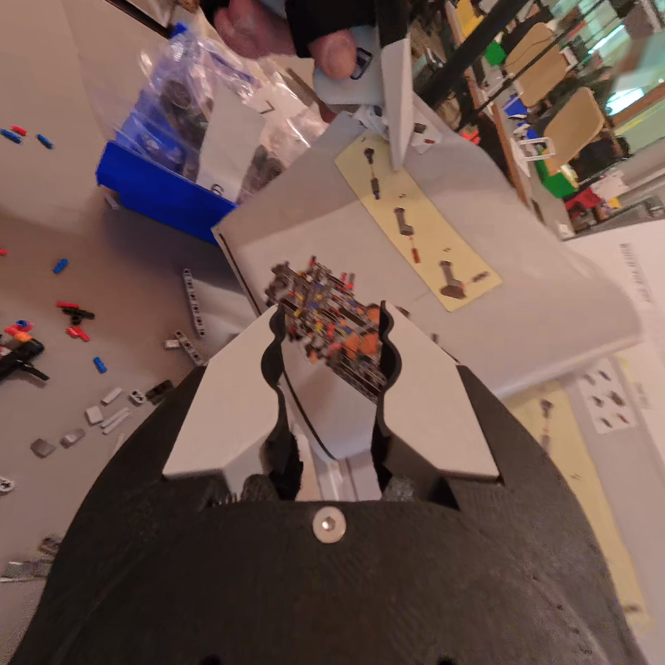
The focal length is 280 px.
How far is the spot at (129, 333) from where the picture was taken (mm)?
297

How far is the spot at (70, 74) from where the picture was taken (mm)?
336

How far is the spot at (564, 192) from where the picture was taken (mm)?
1793

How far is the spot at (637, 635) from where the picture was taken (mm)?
160

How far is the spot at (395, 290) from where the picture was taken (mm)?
174

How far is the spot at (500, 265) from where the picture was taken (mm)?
172

